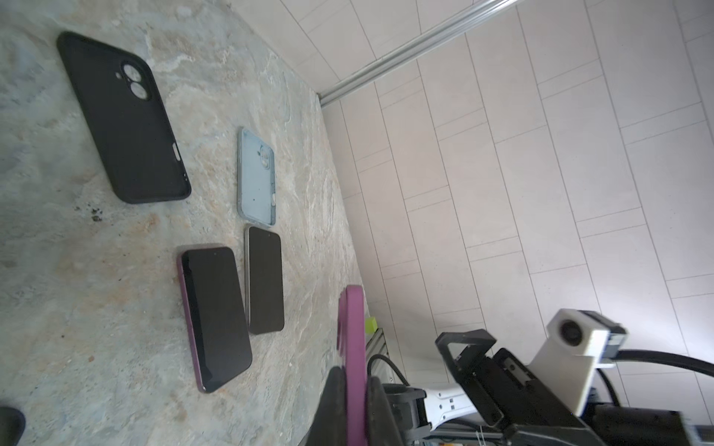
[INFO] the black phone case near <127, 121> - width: 9 cm
